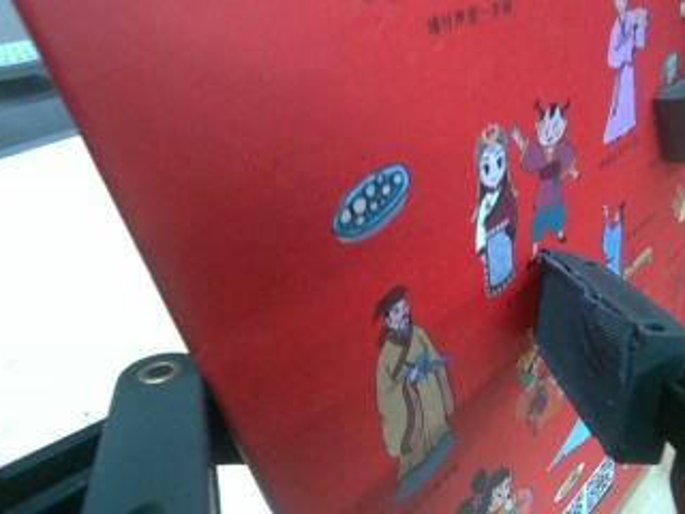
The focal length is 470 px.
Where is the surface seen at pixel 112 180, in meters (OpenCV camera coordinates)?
(-0.024, -0.008, 0.049)

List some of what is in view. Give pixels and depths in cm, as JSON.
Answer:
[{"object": "book", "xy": [324, 193], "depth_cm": 6.1}]

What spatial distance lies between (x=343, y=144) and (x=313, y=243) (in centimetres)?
1.4

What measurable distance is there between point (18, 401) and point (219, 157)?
25.9cm

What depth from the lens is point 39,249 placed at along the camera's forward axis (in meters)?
0.321

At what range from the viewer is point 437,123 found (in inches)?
2.73

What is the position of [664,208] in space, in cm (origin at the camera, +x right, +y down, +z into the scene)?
(10.0, -1.5, 13.8)

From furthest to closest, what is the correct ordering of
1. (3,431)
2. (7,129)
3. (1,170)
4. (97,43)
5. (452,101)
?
(7,129)
(1,170)
(3,431)
(452,101)
(97,43)

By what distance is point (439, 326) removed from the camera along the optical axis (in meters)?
0.080

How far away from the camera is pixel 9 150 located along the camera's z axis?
1.422m

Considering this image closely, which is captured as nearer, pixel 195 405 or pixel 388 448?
pixel 195 405

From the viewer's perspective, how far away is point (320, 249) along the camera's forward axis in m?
0.062

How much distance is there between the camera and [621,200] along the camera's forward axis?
0.113 metres

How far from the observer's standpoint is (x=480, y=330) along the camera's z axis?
0.286 feet

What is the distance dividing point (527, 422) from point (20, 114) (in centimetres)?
188.9

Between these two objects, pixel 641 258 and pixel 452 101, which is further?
pixel 641 258

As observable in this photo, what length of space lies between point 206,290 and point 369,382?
0.031m

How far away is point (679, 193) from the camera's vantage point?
14.3 centimetres
